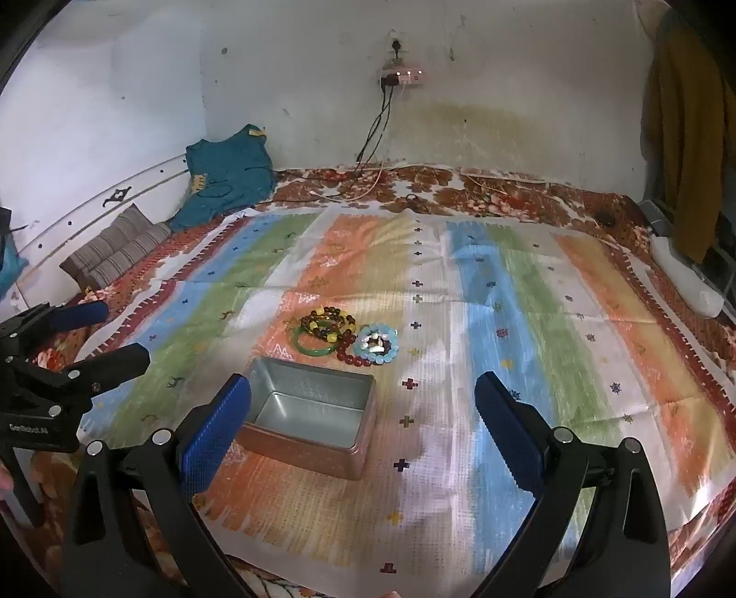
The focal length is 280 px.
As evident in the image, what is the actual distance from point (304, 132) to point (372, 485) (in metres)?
1.241

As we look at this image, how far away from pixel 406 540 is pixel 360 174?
3.681ft

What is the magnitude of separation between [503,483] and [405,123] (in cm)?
113.5

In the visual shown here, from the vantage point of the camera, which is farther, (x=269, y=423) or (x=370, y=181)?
(x=370, y=181)

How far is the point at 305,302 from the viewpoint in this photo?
1.569 feet

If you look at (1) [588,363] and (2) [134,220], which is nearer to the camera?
(1) [588,363]

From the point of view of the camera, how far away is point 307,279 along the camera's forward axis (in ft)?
1.787

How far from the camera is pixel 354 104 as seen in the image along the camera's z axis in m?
0.929

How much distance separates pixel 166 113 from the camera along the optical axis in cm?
81.0

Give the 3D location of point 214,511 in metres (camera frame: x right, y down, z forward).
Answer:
(-0.147, 0.201, 0.184)

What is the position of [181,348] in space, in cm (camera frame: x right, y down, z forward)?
(-30.4, 7.8, 38.6)

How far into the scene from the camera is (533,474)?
6.0cm

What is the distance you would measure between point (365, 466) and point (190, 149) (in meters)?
1.398

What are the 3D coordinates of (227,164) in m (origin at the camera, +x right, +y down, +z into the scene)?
(-0.592, -0.576, 0.984)

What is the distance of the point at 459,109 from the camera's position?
33.57 inches

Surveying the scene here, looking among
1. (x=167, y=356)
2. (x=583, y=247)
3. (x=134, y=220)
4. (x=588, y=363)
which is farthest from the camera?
(x=134, y=220)

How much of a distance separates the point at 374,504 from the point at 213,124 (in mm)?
1586

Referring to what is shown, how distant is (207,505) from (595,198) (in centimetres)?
137.3

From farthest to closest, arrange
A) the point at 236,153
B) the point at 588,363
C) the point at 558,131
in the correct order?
the point at 236,153 > the point at 558,131 > the point at 588,363

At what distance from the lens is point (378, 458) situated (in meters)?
0.260

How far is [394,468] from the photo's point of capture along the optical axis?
0.247m

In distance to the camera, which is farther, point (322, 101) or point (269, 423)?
point (322, 101)

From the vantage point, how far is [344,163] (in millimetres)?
1090
